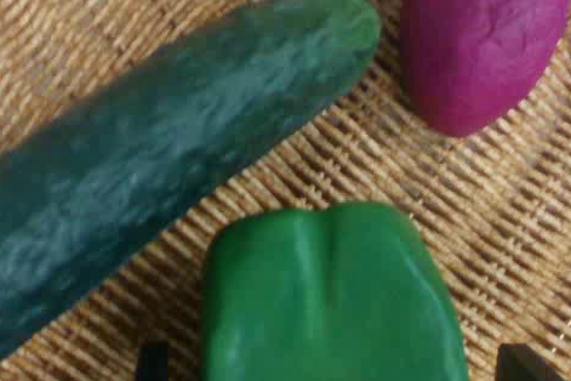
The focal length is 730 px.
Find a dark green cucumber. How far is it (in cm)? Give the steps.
Location: (84, 226)
Endpoints: (12, 149), (109, 273)
Size in pixels = sqrt((109 - 12)^2 + (273 - 149)^2) = 157 px
Physical size ≈ 3.5 cm
Depth = focal length * physical size / size in pixels = 730 * 3.5 / 157 = 16.3 cm
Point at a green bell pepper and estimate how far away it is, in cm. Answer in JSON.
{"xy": [332, 329], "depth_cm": 16.0}
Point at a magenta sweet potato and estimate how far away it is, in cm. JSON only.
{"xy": [484, 32], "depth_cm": 19.6}
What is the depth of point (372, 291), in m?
0.16
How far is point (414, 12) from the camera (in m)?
0.21
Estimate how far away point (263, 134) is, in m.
0.18
